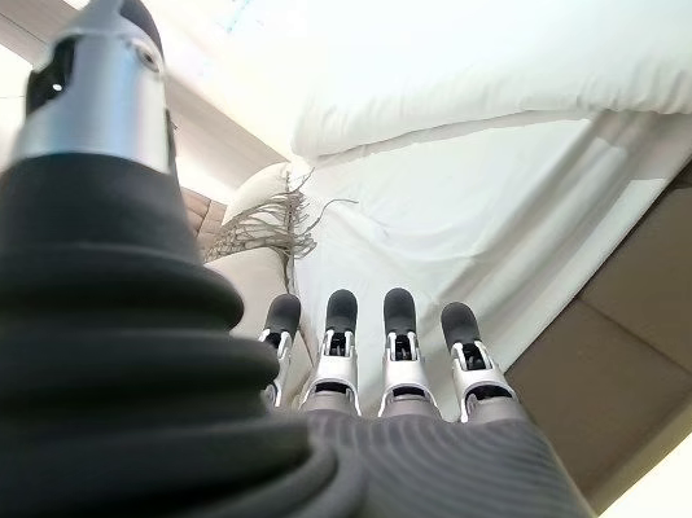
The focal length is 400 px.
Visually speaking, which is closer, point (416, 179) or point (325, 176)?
point (416, 179)

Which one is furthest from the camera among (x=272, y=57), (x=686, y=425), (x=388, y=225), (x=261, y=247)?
(x=272, y=57)

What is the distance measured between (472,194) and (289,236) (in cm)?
68.2

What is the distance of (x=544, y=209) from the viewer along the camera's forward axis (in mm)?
579

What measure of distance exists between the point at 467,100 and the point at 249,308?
1.920 feet

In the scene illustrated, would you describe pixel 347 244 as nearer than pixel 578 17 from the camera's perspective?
No

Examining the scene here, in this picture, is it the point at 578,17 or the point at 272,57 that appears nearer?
the point at 578,17

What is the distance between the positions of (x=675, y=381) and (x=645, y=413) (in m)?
0.050

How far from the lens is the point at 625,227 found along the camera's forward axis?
58.7cm

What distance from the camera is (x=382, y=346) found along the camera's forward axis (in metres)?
0.644

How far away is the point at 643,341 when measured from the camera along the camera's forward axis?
53.1cm

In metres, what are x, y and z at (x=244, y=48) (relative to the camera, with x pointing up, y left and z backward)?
(1.559, 0.751, -2.945)

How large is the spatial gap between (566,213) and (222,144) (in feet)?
8.775

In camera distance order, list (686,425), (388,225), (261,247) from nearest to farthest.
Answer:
(686,425) < (388,225) < (261,247)

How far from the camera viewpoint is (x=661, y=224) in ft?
1.860

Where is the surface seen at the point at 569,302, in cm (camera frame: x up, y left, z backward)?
(-6.2, -32.7, -61.7)

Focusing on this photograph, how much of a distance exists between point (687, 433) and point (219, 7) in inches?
131.21

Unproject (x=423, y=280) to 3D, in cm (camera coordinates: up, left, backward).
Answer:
(-3.2, -12.0, -64.0)

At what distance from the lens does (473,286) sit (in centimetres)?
61.0

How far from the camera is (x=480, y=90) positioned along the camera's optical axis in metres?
0.653

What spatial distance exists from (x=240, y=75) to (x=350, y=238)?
8.487 feet

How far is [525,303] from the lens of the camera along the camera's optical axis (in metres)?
0.620

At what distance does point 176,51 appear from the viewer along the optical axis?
2830mm
